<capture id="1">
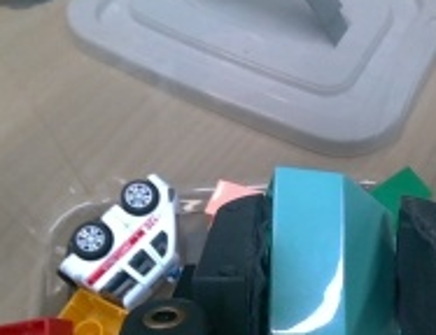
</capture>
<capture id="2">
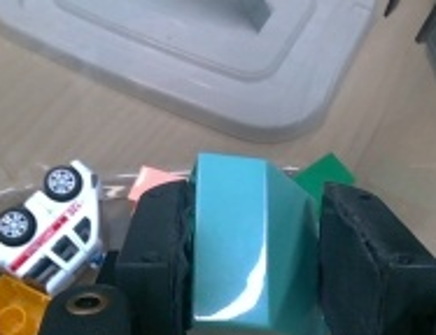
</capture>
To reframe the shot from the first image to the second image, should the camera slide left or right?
Right
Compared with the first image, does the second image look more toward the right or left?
Right
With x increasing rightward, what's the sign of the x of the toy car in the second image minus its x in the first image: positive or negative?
Negative
